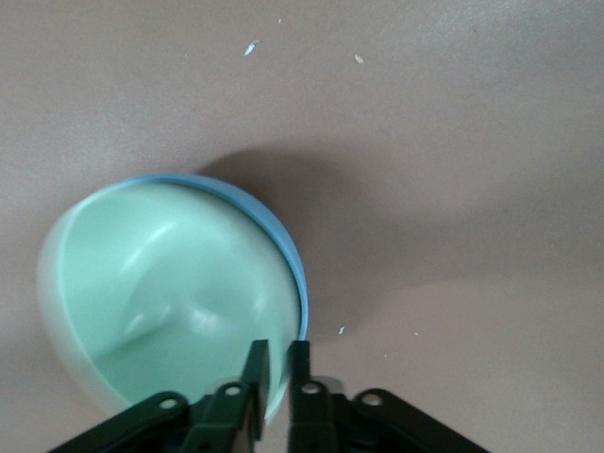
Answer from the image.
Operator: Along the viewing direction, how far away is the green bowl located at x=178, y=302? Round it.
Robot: 0.20m.
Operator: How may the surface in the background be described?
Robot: A plain greyish-brown surface
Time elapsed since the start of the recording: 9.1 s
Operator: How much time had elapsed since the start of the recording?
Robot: 9.1 s
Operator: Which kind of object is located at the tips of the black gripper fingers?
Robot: A bowl
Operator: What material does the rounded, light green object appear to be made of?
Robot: Smooth plastic
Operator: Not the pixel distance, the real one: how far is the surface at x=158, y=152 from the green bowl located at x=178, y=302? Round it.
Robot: 0.09m.
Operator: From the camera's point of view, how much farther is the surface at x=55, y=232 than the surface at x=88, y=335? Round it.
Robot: 0.08m.
